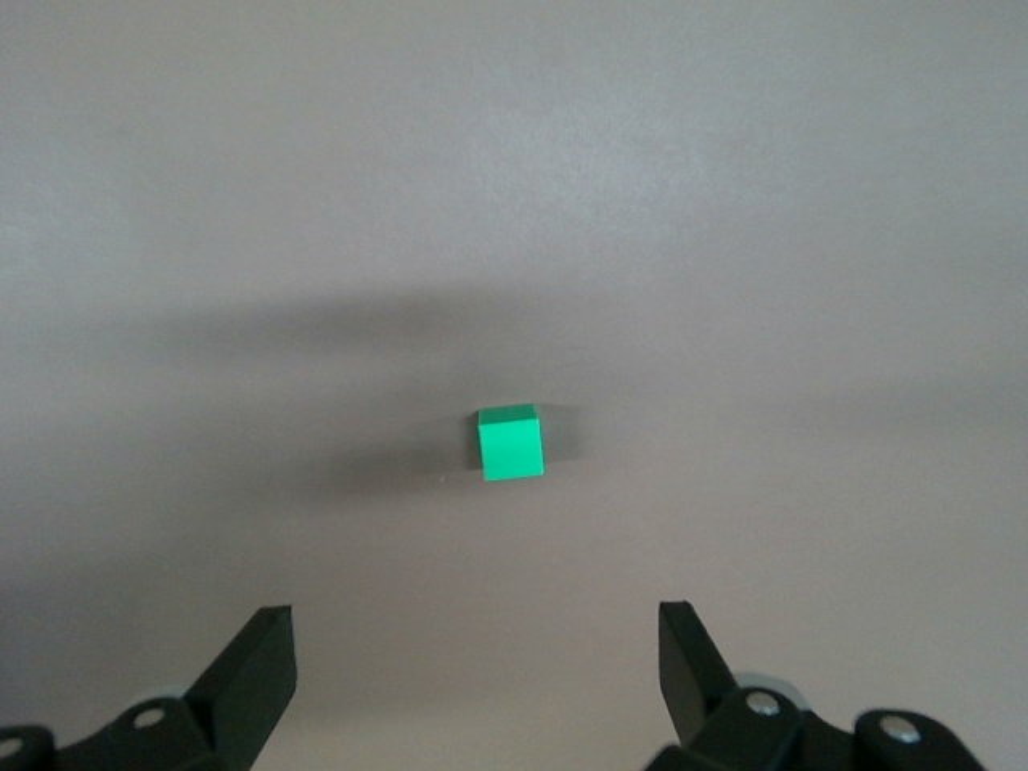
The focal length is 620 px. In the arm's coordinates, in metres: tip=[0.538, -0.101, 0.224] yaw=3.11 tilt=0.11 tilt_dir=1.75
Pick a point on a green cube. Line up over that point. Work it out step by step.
Green cube: at (511, 444)
Where the gripper would land: (488, 400)
Gap right in the image ≈ 0.014 m
Gap up in the image ≈ -0.019 m
Image right, in the arm's axes = (cos(yaw), sin(yaw)) = (cos(3.11), sin(3.11)) = (-1.000, 0.032)
Image up, in the arm's axes = (-sin(yaw), cos(yaw)) = (-0.032, -1.000)
Move = gap right × image right + gap up × image up = 0.014 × (-1.000, 0.032) + (-0.019) × (-0.032, -1.000) = (-0.013, 0.019) m
Goal = tip + move = (0.538, -0.101) + (-0.013, 0.019) = (0.525, -0.082) m
Length of the move = √((-0.013)² + 0.019²) = 0.023 m
Lined up already (within 0.02 m)? 0.023 ≥ 0.02, so no
